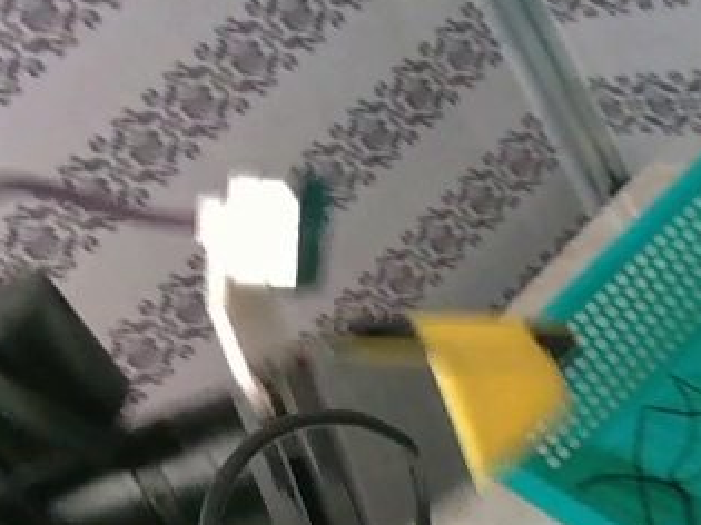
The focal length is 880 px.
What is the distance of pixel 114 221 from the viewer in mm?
732

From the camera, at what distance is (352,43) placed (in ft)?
2.70

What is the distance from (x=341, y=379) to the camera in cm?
24.1

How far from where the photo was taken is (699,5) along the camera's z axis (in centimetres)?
76.0

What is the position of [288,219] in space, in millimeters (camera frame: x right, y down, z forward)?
(-22, -14, 297)

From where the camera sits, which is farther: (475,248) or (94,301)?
(475,248)

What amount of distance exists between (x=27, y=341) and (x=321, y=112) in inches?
22.24

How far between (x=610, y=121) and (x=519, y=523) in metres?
0.45

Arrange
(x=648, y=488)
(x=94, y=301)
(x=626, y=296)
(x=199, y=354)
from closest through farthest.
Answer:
(x=648, y=488) < (x=626, y=296) < (x=94, y=301) < (x=199, y=354)

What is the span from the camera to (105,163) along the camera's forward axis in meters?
0.72

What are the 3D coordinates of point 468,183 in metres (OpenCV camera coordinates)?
(0.115, -0.077, 0.915)

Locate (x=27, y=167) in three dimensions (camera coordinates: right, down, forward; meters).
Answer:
(-0.260, -0.077, 0.688)

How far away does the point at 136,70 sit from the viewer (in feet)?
2.37

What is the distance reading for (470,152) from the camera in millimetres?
910

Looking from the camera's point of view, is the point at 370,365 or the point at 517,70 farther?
the point at 517,70

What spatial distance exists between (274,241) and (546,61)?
0.67 m

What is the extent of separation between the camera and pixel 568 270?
875mm

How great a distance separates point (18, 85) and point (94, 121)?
6.6 cm

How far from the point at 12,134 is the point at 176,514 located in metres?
0.47

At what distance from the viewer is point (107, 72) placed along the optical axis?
2.330 feet

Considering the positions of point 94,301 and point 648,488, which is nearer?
point 648,488

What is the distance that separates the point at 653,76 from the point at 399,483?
2.293 ft

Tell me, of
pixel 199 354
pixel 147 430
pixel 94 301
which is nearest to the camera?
pixel 147 430
